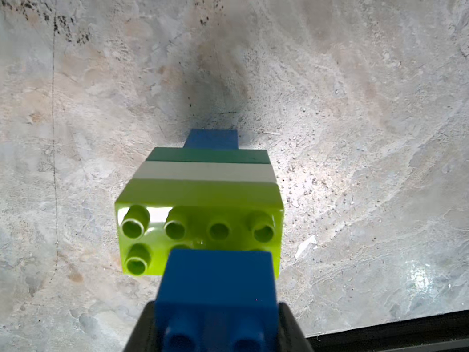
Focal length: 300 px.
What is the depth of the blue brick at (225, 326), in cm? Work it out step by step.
Actual size ≈ 3.1 cm
Edges: (156, 325), (276, 328)
Size in pixels = √((276 - 156)² + (328 - 325)²) = 120 px
Distance from the camera = focal length × actual size / size in pixels = 300 × 3.1 / 120 = 7.8 cm
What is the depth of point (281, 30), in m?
0.19
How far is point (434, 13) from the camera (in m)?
0.18
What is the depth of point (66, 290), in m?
0.25
